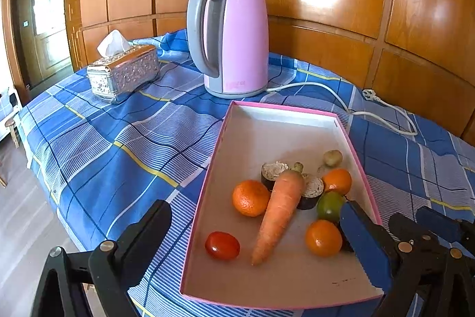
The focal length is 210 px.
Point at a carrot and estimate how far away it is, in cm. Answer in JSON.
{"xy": [288, 188], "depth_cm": 19.4}
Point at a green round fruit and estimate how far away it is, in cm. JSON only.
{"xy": [329, 203], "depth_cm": 20.1}
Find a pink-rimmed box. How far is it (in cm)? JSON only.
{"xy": [257, 134], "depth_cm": 32.8}
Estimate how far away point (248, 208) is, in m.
0.194
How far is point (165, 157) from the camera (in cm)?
26.7
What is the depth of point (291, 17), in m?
0.486
